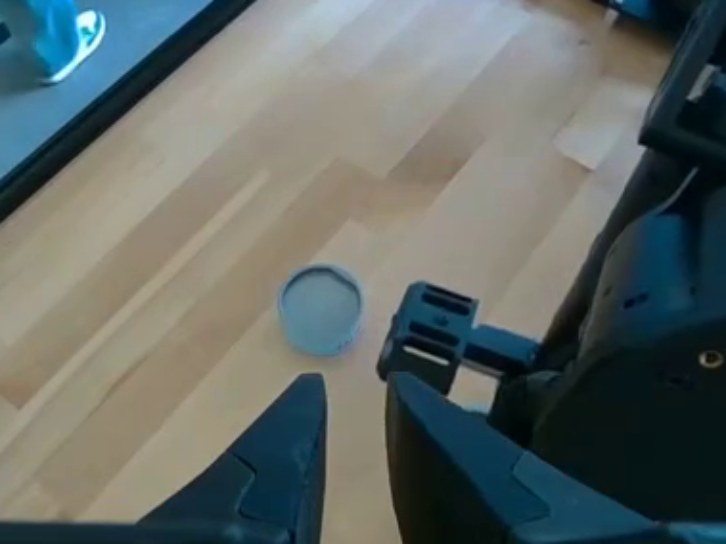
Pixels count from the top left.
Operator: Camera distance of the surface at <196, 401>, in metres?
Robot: around 0.459 m
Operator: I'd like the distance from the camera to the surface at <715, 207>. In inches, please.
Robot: around 6.6 in
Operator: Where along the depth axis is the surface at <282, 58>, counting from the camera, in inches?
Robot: around 24.5 in
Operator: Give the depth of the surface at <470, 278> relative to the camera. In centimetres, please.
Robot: around 52.1 cm
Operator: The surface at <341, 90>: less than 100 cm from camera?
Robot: yes
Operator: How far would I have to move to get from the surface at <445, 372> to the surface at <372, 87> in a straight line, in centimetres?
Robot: around 40.8 cm
